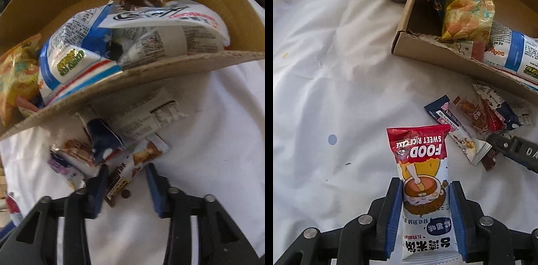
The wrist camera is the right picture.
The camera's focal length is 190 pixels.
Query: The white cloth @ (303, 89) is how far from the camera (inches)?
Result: 6.9 in.
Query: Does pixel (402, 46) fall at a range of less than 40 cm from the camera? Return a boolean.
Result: True
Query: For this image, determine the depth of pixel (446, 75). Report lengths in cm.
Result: 21.8 cm.
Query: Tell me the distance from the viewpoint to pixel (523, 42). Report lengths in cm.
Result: 16.9 cm.
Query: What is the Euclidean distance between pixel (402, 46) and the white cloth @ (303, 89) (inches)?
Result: 4.4 in.
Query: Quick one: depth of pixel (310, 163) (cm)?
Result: 16.7 cm.
